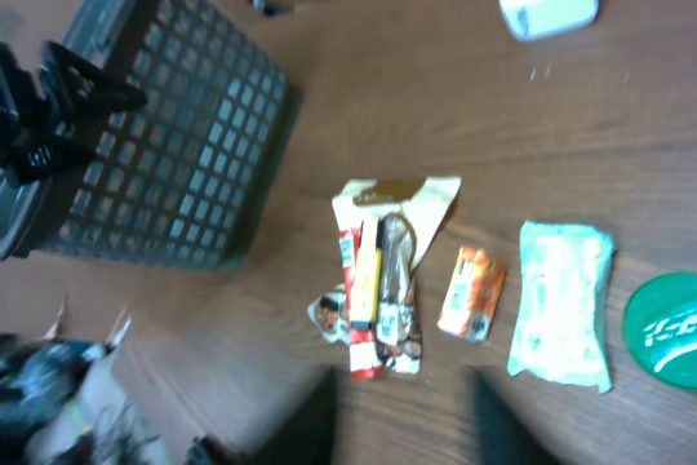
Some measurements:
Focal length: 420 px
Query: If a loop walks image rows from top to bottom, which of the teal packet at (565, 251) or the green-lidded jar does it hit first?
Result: the teal packet
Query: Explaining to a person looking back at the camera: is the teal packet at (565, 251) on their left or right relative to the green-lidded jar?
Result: right
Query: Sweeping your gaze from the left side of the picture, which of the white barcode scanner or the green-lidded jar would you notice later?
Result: the green-lidded jar
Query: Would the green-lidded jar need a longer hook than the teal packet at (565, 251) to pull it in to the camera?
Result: no
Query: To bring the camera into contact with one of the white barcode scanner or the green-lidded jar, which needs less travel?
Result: the green-lidded jar
